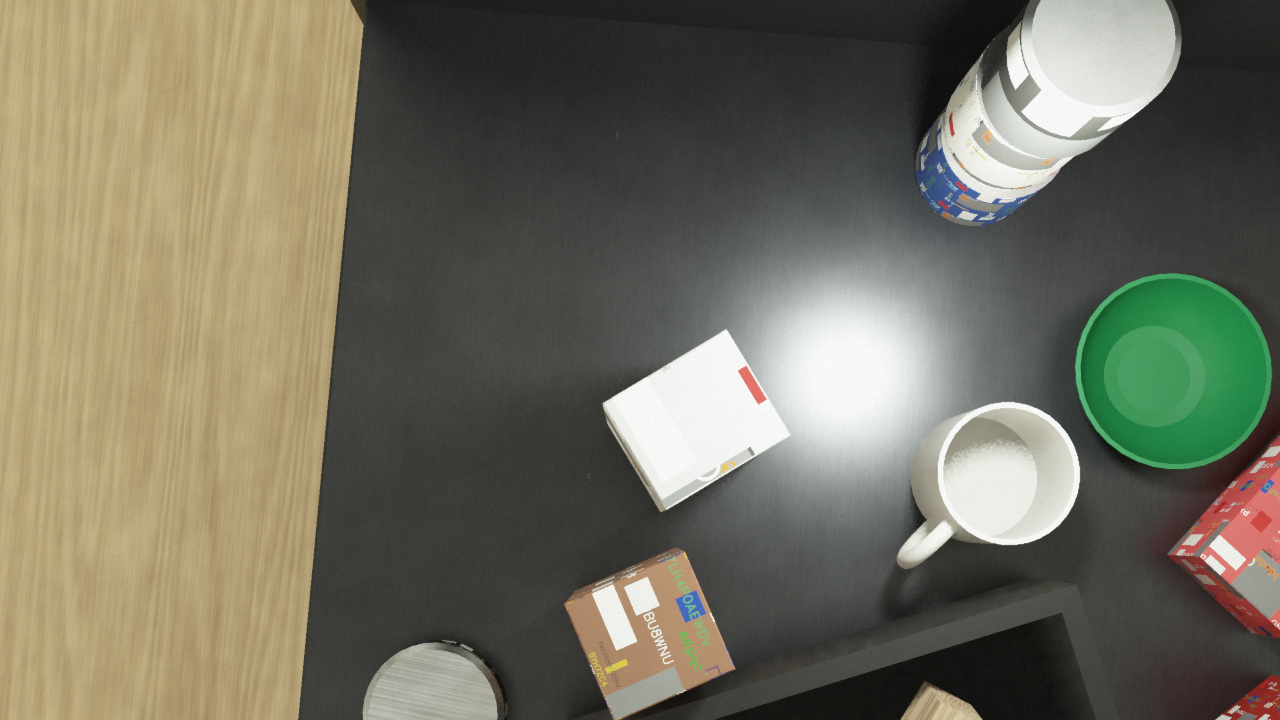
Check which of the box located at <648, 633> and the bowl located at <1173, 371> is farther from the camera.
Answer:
The bowl lies farther out.
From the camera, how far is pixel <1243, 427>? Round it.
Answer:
About 45 inches from the camera.
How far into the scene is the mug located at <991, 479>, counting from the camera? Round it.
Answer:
Looks like 47 inches.
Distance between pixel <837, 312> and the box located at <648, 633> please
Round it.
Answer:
Roughly 12 inches.
